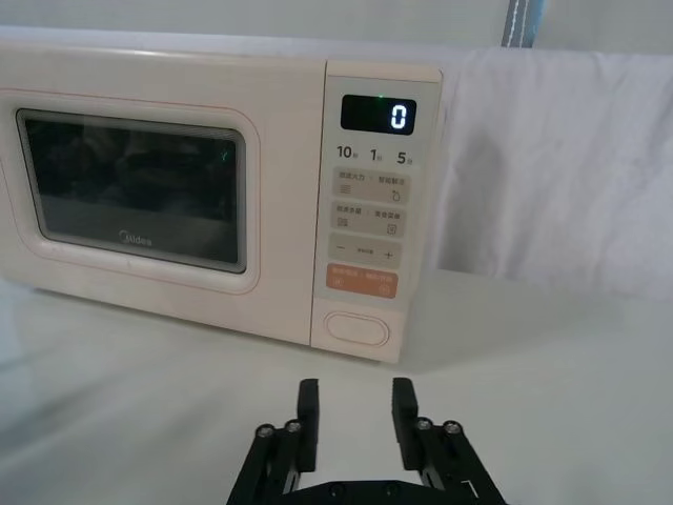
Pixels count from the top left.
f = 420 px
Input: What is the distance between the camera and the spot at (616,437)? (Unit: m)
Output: Estimated at 0.324 m.
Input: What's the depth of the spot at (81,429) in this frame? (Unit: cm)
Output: Somewhere near 29.1 cm.
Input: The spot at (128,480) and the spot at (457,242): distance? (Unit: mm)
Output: roughly 543 mm
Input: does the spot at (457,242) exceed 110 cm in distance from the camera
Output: No
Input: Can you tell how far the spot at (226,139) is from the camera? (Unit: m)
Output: Depth: 0.329 m.
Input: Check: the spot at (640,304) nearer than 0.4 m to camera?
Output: No
